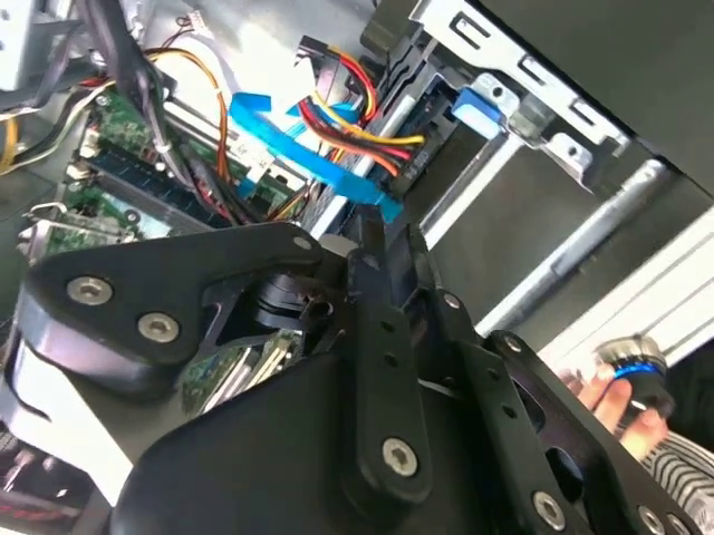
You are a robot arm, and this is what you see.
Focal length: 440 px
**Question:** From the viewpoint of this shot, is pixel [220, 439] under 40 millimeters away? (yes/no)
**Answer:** no

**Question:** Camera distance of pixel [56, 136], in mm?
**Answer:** 298 millimeters

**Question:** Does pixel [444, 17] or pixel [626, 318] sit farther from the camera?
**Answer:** pixel [626, 318]

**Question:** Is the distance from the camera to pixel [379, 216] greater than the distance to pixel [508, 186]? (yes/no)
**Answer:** no

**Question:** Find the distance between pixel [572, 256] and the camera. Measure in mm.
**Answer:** 167 millimeters

